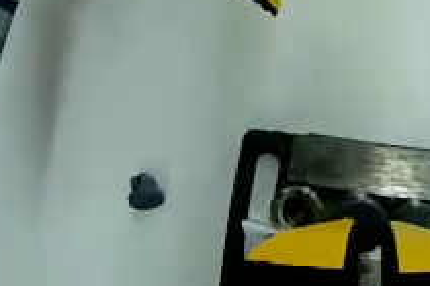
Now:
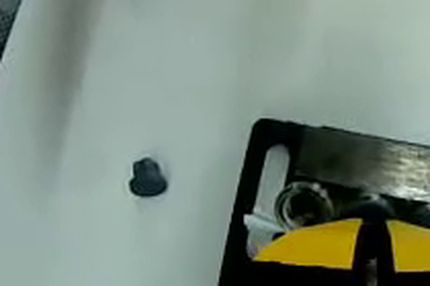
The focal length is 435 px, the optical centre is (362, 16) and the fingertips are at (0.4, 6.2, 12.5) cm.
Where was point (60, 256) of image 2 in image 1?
[62, 272]
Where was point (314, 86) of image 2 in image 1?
[296, 97]
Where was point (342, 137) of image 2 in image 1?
[329, 143]
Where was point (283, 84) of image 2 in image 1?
[267, 97]
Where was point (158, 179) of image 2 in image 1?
[155, 193]
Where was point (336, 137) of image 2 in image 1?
[323, 143]
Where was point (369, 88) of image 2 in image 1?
[349, 96]
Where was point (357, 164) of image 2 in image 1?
[344, 167]
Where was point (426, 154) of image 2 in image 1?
[408, 154]
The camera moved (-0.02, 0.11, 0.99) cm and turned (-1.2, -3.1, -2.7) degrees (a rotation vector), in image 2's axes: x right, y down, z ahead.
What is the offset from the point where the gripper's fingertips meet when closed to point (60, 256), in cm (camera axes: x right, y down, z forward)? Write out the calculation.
Match in image 1: (62, 272)
Lens distortion: too large to triangulate
Depth ≈ 16.9 cm
Right of the camera ≈ -16.7 cm
Down from the camera ≈ 13.3 cm
From the fingertips = (right, down, depth) - fingertips = (-16.7, 13.3, 16.9) - (0.4, 6.2, 12.5) = (-17.1, 7.1, 4.4) cm
Between the fingers? no
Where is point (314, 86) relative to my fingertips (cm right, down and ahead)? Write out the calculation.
Match in image 1: (296, 97)
Lens distortion: small
With the camera's turn undone = (296, 97) rotated by (1.2, 3.1, 2.7) degrees = (317, 84)
Shift in x = 317 - 314 = 3 px, too small to triangulate
Depth ≈ 20.9 cm
Right of the camera = (x - centre x) × depth / focal length = (314 - 362) × 20.9 / 435 = -2.3 cm
Down from the camera = (y - centre y) × depth / focal length = (86 - 16) × 20.9 / 435 = 3.4 cm
From the fingertips = (right, down, depth) - fingertips = (-2.3, 3.4, 20.9) - (0.4, 6.2, 12.5) = (-2.7, -2.8, 8.4) cm
Between the fingers? no
